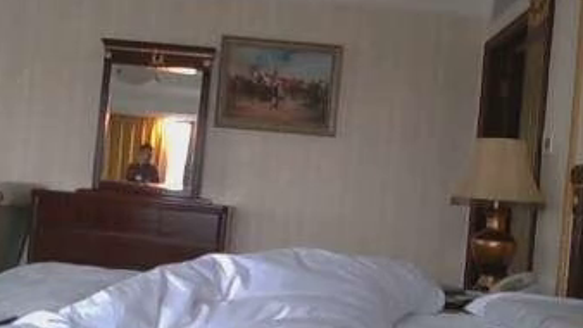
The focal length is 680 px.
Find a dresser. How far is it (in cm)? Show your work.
Pixel: (92, 227)
Endpoints: (34, 222), (224, 237)
Apparent size = √((224 - 34)² + (237 - 222)²) = 191 px
Real size ≈ 113.1 cm
Distance = focal length × real size / apparent size = 680 × 113.1 / 191 = 402.7 cm
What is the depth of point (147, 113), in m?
4.45
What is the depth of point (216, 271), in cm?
130.4
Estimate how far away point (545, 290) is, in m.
3.06
